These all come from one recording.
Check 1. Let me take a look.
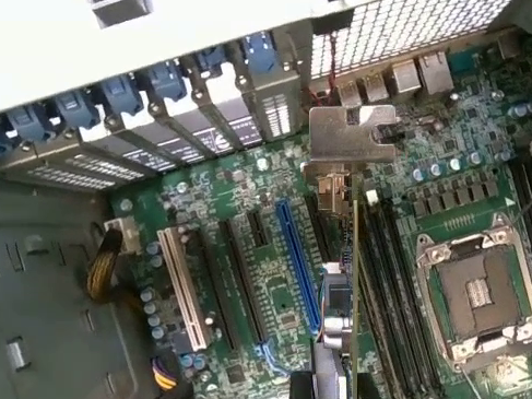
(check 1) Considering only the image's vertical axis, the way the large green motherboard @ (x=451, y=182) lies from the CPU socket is up.
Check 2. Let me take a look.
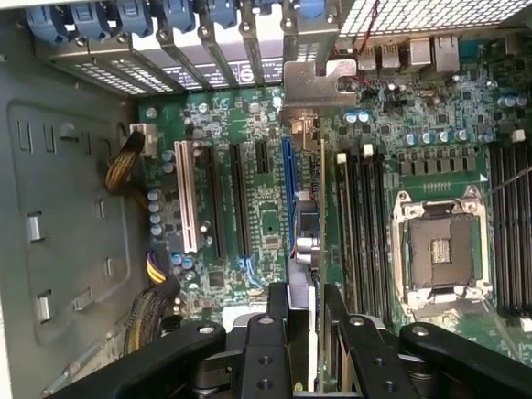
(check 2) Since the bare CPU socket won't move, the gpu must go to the right in the image to meet it.
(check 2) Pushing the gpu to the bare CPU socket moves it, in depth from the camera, farther
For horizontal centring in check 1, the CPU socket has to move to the left.
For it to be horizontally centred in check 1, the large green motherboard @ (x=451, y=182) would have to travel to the left.
